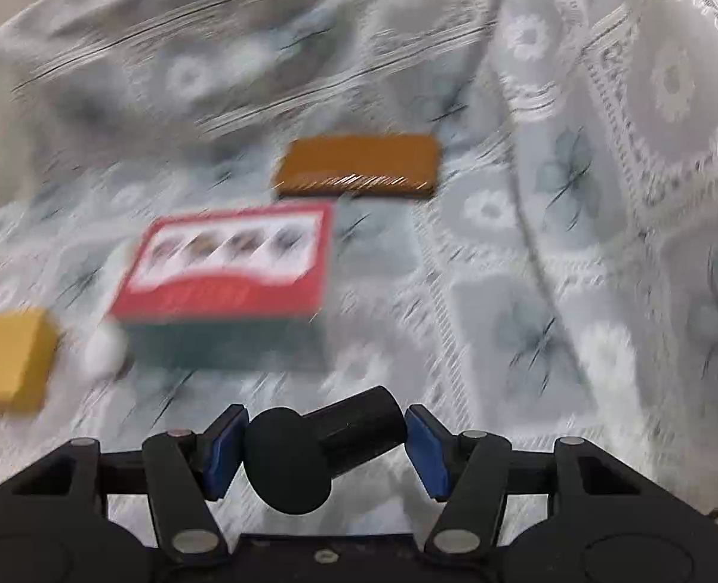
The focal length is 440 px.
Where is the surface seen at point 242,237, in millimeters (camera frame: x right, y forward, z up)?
(-75, 282, 35)

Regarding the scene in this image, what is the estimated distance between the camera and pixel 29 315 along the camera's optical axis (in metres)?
0.299

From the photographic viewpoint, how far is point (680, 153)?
0.572ft

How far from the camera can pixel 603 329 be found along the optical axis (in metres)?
0.263

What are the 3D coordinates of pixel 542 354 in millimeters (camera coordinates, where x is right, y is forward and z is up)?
(115, 262, -38)

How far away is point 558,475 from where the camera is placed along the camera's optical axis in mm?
74

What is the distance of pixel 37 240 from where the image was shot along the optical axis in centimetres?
42.4

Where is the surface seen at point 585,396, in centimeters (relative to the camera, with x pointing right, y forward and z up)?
(13.7, 24.0, -6.1)

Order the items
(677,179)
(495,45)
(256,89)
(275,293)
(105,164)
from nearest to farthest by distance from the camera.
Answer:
1. (677,179)
2. (275,293)
3. (495,45)
4. (256,89)
5. (105,164)

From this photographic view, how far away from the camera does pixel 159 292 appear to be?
25.8 cm

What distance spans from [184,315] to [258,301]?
4.6 cm

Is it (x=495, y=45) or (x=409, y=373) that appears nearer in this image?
(x=409, y=373)

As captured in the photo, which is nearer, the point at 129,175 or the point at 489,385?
the point at 489,385

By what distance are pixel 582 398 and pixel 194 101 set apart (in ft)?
1.415

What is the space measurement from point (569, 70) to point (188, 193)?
376 mm

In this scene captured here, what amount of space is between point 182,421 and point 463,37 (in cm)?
40.0

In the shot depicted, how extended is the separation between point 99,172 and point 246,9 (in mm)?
269

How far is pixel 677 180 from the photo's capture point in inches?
7.07

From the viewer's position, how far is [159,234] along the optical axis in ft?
0.978

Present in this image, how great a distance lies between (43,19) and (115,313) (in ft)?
1.211

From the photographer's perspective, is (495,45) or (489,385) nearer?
(489,385)

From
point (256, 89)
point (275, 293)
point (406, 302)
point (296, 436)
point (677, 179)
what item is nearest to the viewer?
point (296, 436)

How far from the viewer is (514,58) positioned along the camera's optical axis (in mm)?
326
